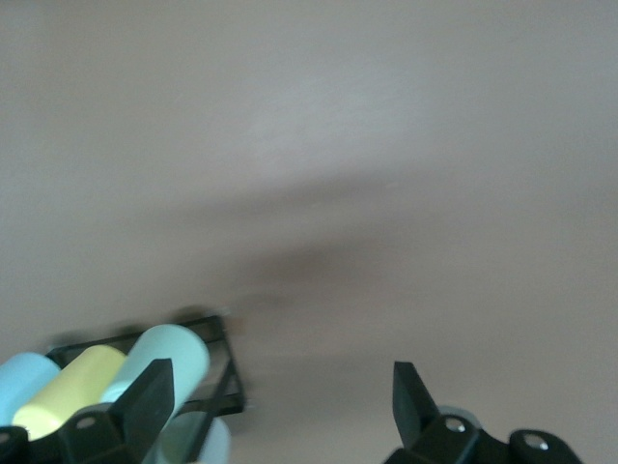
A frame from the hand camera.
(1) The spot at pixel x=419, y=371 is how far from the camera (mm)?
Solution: I'd say 470 mm.
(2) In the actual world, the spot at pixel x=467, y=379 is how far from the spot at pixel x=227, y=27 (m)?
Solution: Roughly 0.502 m in a straight line.
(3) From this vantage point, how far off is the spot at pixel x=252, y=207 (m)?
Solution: Approximately 0.430 m.
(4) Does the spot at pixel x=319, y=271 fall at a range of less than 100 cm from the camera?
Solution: Yes
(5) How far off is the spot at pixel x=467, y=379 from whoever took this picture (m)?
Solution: Looks like 0.472 m.
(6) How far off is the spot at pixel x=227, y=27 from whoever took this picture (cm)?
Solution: I'd say 39.2 cm.
